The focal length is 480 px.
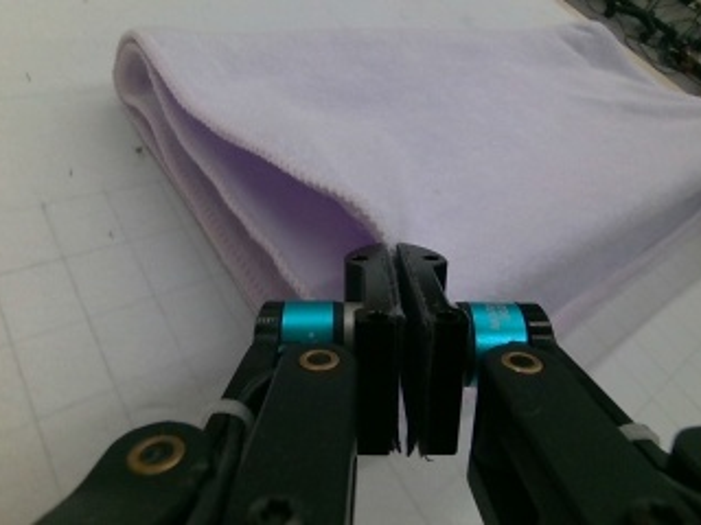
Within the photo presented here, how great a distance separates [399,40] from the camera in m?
0.27

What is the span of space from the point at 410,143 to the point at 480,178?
0.116ft

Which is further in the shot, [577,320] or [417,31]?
[417,31]

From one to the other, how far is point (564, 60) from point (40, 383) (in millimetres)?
366

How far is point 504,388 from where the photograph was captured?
0.07 m

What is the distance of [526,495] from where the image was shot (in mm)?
65

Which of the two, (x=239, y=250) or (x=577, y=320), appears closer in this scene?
(x=239, y=250)

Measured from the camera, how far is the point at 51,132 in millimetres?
175

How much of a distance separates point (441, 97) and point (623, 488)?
0.754 feet

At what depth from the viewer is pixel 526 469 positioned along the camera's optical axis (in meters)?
0.06

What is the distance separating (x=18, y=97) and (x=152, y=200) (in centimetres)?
7.0

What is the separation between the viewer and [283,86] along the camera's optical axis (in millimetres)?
203

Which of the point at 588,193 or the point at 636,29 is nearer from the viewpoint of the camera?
the point at 588,193

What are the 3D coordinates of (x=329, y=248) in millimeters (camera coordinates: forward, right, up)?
(151, -7, 5)

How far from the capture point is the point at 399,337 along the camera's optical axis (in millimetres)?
83

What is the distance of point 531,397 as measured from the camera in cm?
6.5

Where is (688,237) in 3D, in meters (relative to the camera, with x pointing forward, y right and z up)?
(0.294, 0.209, 0.016)

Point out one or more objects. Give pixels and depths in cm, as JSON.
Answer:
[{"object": "towel", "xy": [483, 141], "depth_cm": 23.8}]
